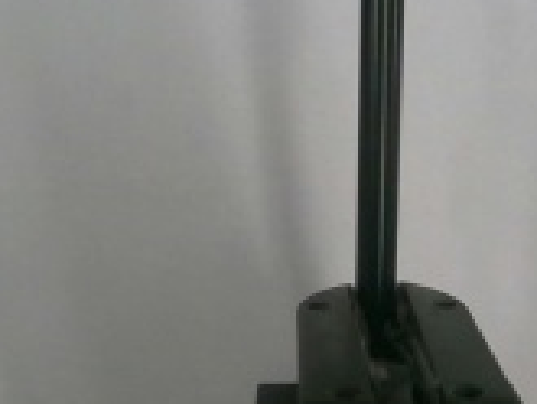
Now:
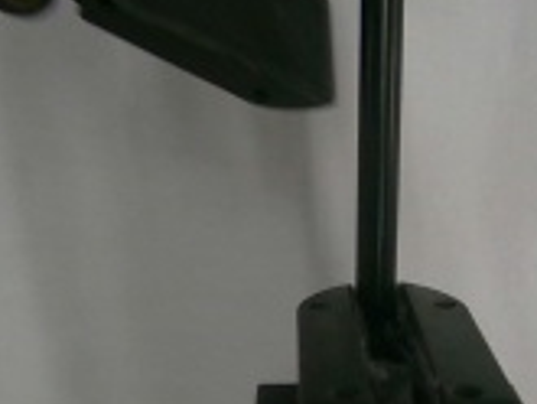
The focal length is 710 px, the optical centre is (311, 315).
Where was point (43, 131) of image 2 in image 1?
out of view
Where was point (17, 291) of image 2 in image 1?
out of view
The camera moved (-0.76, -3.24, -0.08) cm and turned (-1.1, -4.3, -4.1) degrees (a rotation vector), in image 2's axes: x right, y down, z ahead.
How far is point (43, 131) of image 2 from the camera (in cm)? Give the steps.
In image 1: out of view, so can't triangulate
Depth ≈ 16.9 cm
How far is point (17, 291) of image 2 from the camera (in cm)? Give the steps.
In image 1: out of view, so can't triangulate
Depth ≈ 17.4 cm
